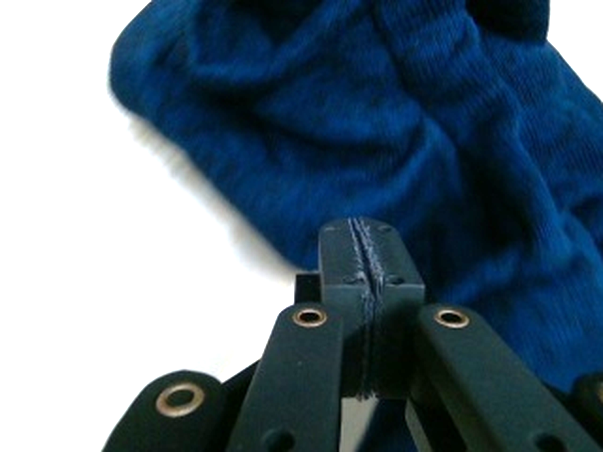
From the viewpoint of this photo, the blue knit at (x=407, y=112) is 0.179 meters away.
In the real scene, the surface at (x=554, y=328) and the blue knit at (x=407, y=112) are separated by 0.106 meters, point to point.
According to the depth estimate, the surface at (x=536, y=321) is 0.154 meters from the camera.
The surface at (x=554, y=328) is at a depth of 0.152 meters.
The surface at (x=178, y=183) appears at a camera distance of 0.169 meters.
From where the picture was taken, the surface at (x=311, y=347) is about 0.067 meters away.
